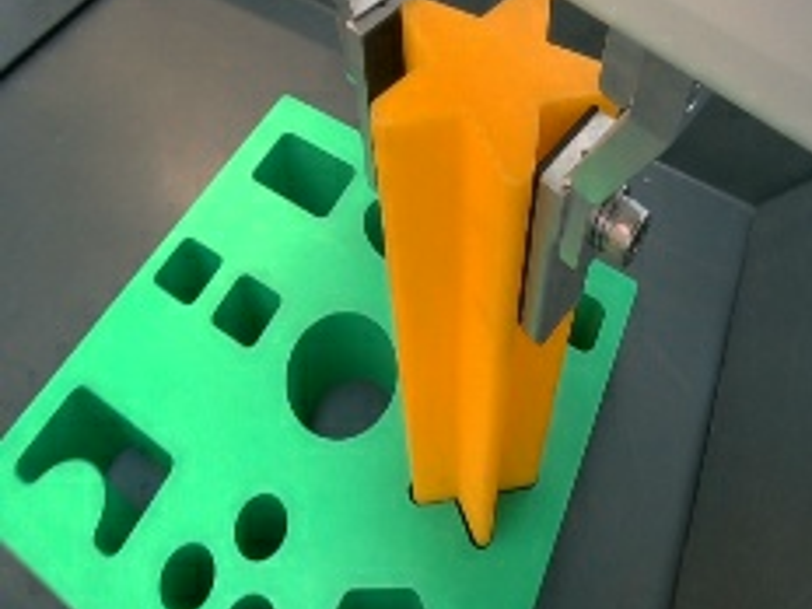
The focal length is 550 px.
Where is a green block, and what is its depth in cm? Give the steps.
Location: (246, 554)
Edge pixels: (90, 340), (536, 582)
Apparent size = sqrt((536 - 90)^2 + (582 - 340)^2) = 507 px
True size: about 22.4 cm
Depth = focal length * true size / apparent size = 550 * 22.4 / 507 = 24.3 cm
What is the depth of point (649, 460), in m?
0.298
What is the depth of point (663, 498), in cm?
28.9
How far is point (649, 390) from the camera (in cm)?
31.6
